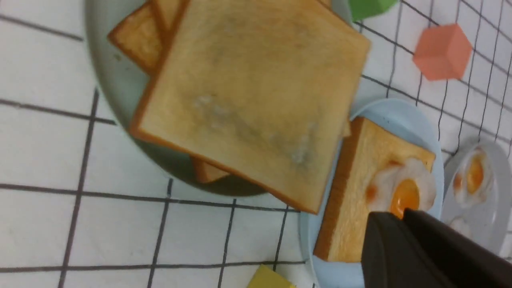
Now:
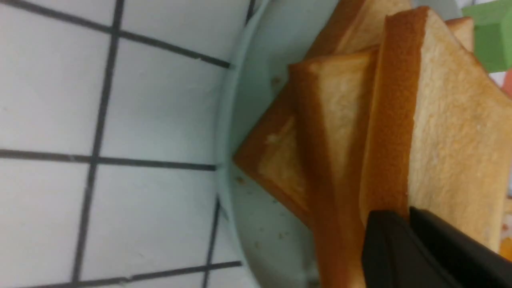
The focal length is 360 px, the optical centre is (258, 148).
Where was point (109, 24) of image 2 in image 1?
out of view
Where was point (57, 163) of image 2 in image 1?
out of view
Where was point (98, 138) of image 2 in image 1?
out of view
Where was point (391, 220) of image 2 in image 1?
on the gripper
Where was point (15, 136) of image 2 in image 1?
out of view
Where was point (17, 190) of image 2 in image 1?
out of view
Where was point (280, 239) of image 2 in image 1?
hidden
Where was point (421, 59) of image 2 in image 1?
out of view
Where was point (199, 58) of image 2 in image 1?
out of view
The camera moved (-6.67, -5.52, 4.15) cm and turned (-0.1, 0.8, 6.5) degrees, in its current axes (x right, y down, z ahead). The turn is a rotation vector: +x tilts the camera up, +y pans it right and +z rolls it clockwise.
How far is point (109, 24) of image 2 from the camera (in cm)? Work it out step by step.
In image 1: out of view, so can't triangulate
Estimated depth ≈ 11.0 cm
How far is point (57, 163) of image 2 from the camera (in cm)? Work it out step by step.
In image 1: out of view, so can't triangulate
Estimated depth ≈ 10.5 cm
